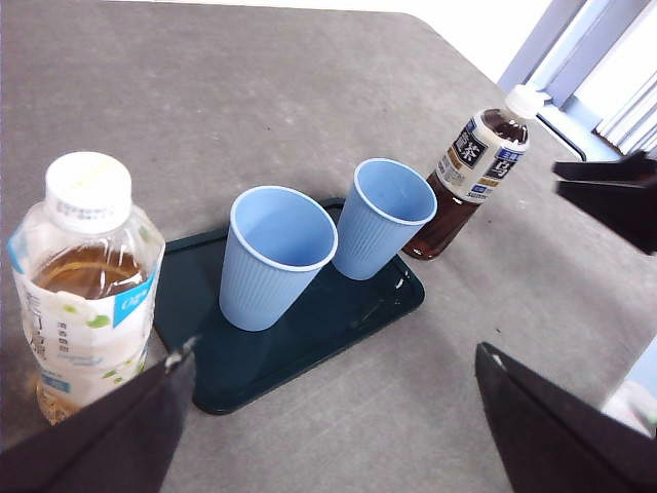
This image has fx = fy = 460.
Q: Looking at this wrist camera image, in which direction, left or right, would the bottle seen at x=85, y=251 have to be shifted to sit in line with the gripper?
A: right
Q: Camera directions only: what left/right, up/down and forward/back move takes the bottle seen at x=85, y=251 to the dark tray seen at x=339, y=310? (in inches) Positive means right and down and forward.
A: (4.2, 2.4, 10.2)
